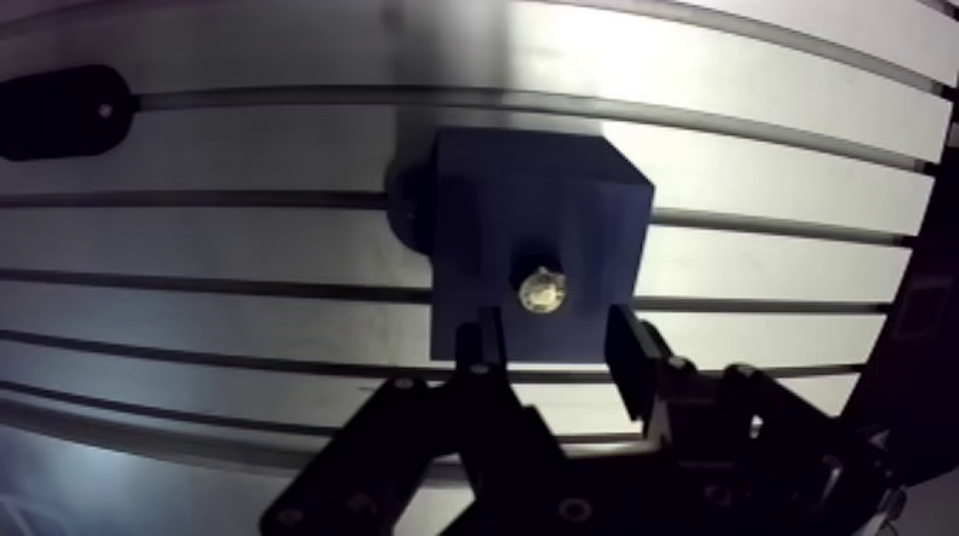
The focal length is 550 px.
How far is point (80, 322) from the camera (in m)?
0.282
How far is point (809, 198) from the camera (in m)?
0.251
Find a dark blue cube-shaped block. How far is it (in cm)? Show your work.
Location: (544, 198)
Edges: (434, 242), (641, 249)
Size in pixels = √((641 − 434)² + (249 − 242)²) = 207 px
Actual size ≈ 7.2 cm
Distance = focal length × actual size / size in pixels = 550 × 7.2 / 207 = 19.1 cm
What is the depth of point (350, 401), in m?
0.308
